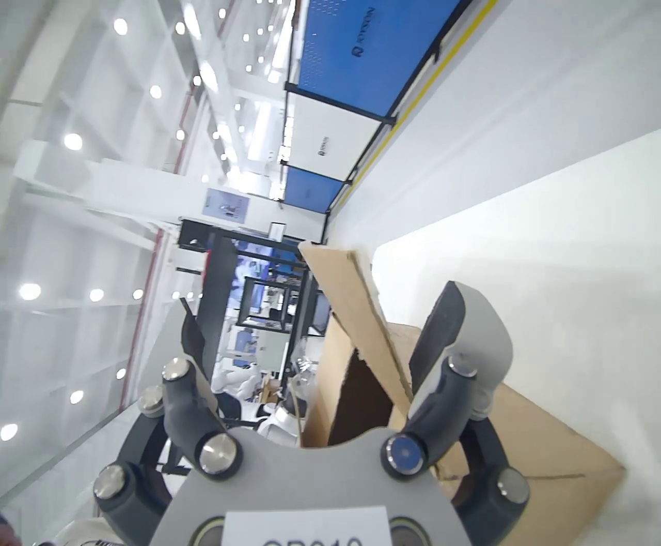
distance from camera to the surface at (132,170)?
Close to 3.429 m.
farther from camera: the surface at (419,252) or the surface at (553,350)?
It's the surface at (419,252).
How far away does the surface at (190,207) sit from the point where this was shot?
That's 3.522 m.
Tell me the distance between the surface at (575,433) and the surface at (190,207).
Close to 4.088 m.
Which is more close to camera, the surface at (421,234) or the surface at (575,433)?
The surface at (575,433) sits closer.
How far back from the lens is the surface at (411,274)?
About 0.511 m.
